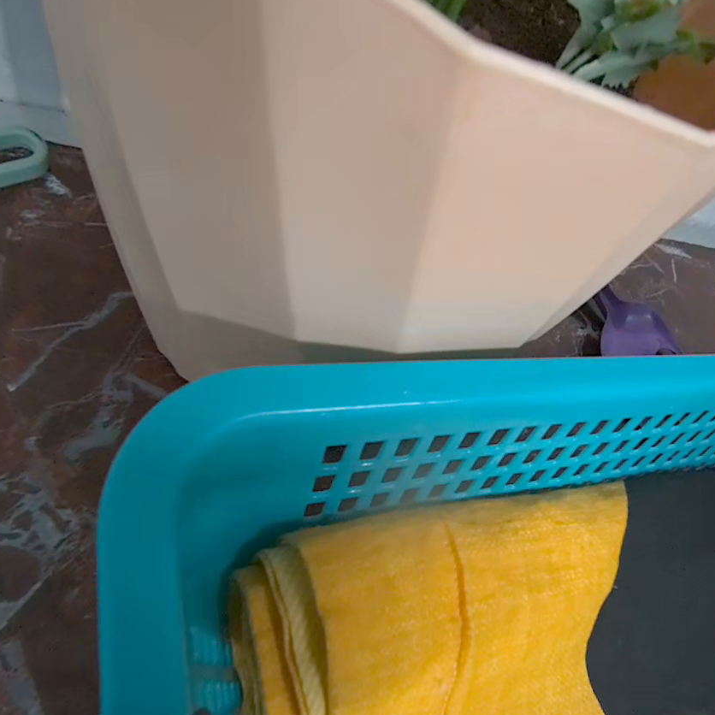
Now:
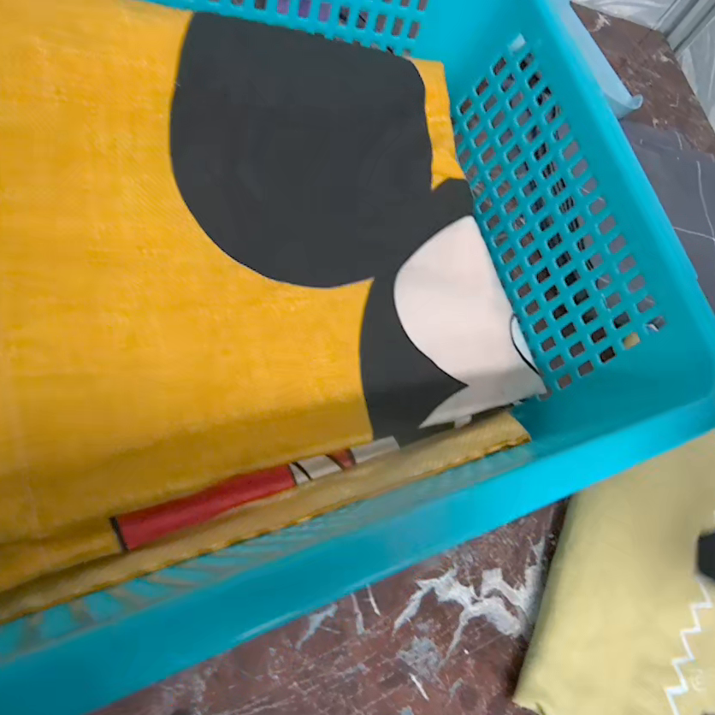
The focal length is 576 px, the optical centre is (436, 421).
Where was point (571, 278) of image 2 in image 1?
out of view
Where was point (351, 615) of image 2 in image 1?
out of view
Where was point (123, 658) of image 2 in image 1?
out of view
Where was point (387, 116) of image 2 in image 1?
out of view
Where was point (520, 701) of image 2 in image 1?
out of view
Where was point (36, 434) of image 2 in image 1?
out of view
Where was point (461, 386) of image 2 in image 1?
out of view
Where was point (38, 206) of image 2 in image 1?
out of view
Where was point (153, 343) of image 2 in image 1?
out of view
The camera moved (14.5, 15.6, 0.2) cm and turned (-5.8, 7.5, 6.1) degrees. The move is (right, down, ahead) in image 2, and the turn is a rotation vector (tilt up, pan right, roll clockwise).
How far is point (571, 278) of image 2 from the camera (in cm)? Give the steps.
Same point in image 1: out of view, so can't triangulate
Estimated depth: about 30.1 cm
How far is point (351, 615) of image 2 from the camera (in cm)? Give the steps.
Same point in image 1: out of view, so can't triangulate
Estimated depth: about 24.2 cm
